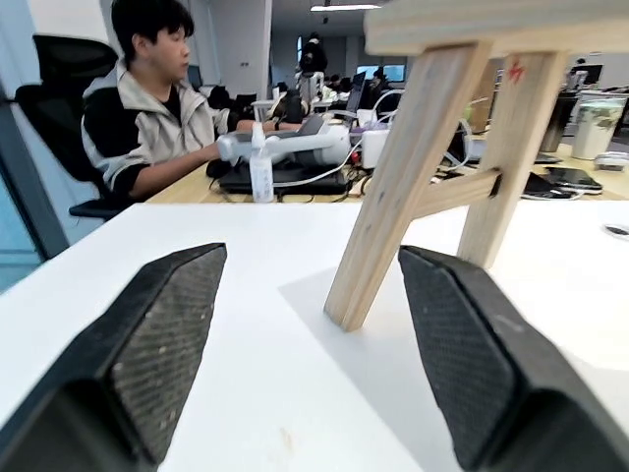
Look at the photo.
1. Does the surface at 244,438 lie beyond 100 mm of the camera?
yes
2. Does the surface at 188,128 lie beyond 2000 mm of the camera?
no
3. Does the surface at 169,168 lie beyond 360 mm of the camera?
yes
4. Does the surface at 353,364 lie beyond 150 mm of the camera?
yes
